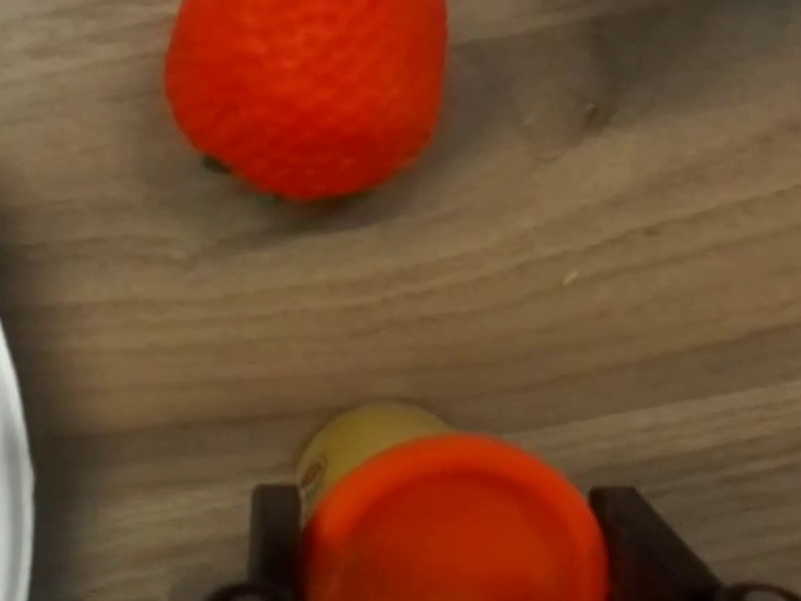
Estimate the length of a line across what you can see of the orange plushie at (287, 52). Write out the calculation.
True span ≈ 4.3 cm
Endpoints: (166, 52), (445, 52)
Apparent span = 445 - 166 = 279 px
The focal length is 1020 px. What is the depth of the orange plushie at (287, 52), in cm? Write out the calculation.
Distance from the camera = focal length * true span / apparent span = 1020 * 4.3 / 279 = 15.7 cm
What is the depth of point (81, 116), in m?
0.19
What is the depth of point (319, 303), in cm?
20.0
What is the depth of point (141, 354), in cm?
20.1
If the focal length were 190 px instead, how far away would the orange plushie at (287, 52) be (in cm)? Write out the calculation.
Distance from the camera = focal length * true span / apparent span = 190 * 4.3 / 279 = 2.9 cm
